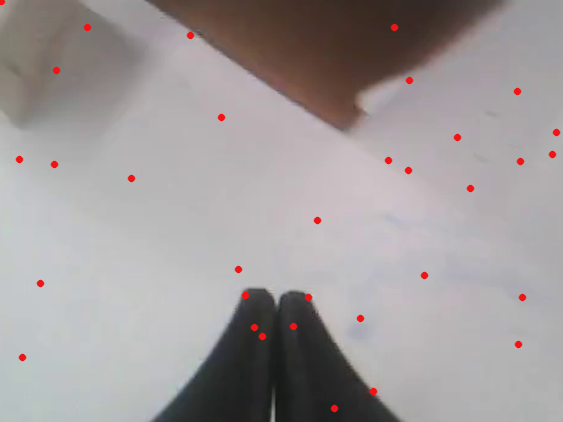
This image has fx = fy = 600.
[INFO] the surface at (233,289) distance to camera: 24.9 cm.
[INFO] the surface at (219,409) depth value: 8.6 cm.
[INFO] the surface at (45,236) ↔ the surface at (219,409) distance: 18.1 cm.
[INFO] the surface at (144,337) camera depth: 24.2 cm.
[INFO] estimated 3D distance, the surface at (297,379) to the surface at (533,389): 20.8 cm.
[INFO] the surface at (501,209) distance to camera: 26.8 cm.
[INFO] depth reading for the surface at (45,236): 24.3 cm.
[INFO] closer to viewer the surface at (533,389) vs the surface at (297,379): The surface at (297,379).
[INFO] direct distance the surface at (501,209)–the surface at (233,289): 12.4 cm.
